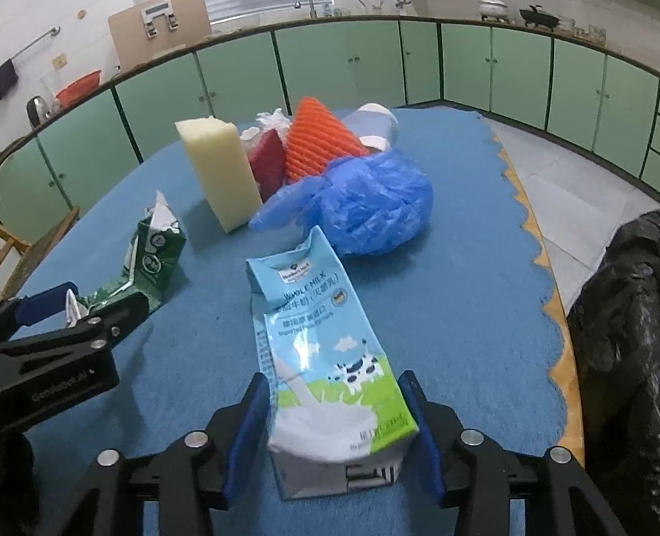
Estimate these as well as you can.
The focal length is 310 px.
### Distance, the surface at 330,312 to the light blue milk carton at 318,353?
2.0 cm

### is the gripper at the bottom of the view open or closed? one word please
open

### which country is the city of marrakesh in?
morocco

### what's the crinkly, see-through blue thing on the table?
a crumpled plastic bag

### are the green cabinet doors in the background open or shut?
the green cabinet doors are shut.

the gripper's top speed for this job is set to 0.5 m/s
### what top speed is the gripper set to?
0.5 m/s

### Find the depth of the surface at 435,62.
200.0 cm

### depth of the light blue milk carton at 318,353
12.8 cm

